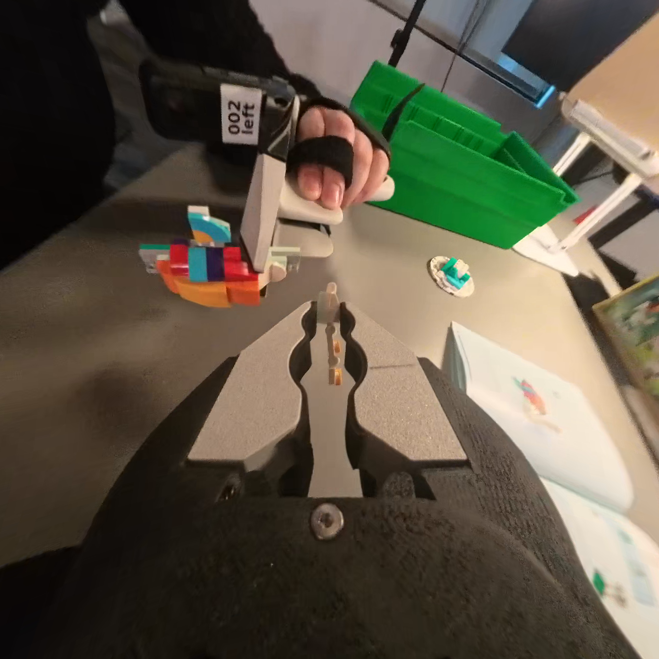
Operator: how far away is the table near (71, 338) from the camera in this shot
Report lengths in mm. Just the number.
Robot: 160
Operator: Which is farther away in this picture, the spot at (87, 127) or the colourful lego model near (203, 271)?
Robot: spot at (87, 127)
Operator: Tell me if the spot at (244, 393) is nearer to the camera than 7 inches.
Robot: Yes
